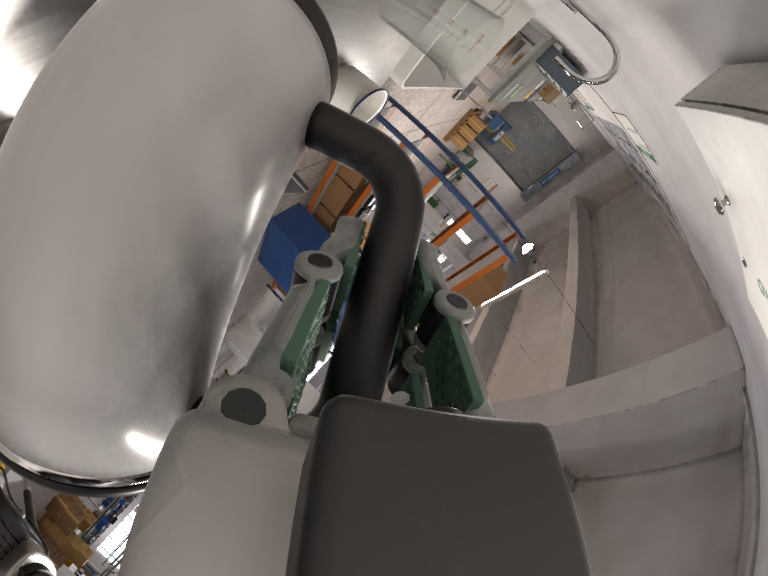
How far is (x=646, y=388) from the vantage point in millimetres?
1368

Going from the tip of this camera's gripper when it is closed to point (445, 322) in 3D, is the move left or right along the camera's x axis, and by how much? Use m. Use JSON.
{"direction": "right", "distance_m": 0.025}

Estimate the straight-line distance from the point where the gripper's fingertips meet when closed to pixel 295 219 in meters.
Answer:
3.156

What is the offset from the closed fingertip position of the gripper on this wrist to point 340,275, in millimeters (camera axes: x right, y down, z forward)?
(-8, -5, -44)

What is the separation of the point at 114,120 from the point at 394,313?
0.111 meters

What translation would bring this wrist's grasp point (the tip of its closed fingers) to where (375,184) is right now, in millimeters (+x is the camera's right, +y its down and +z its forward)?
(2, -46, -13)

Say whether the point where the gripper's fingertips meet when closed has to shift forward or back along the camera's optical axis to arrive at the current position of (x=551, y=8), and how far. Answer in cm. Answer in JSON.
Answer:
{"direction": "forward", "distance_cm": 62.0}

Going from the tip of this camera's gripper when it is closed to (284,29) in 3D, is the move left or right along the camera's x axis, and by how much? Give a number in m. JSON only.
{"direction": "left", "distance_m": 0.030}

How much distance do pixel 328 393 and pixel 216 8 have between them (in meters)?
0.140

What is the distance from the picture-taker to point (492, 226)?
1143.8cm

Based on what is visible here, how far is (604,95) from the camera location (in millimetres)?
1504

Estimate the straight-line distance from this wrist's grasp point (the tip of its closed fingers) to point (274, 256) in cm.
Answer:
340.1

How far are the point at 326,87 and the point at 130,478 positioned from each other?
175 millimetres

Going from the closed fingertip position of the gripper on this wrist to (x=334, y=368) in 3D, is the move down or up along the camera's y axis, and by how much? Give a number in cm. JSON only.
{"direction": "down", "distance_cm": 2.8}

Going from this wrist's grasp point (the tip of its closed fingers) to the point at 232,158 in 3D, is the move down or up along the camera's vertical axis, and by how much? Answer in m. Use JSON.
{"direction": "up", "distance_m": 0.041}

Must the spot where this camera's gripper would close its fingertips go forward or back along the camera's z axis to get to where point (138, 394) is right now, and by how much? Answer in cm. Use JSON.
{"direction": "back", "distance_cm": 7.6}

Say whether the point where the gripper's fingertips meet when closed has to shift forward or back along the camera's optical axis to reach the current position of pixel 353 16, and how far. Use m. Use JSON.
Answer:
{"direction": "forward", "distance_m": 0.139}

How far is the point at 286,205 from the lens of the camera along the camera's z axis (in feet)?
9.716

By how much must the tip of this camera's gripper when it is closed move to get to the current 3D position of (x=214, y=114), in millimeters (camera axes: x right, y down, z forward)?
(-44, -52, -71)

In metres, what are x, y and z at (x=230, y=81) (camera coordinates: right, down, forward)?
(-0.047, -0.063, 0.065)
